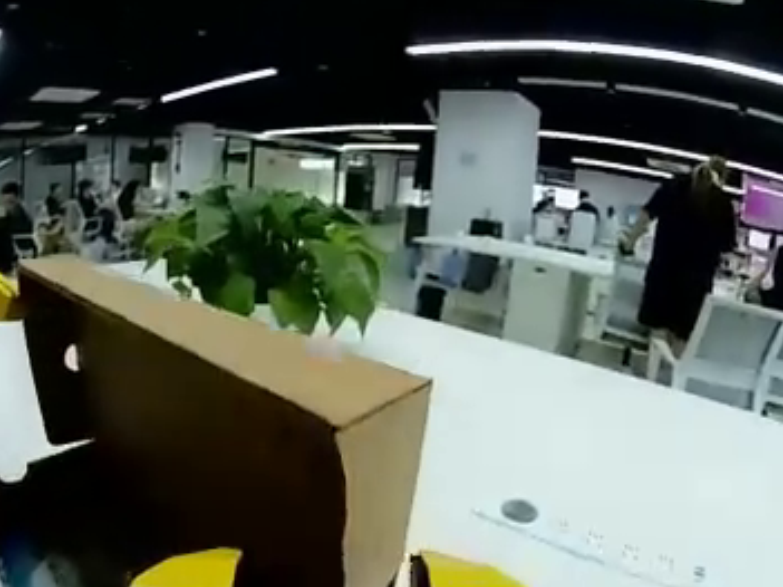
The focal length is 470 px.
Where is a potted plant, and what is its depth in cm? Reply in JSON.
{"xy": [288, 251], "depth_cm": 63.4}
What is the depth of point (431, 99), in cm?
537.1
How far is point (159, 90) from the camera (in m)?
5.26
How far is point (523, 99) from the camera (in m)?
5.04
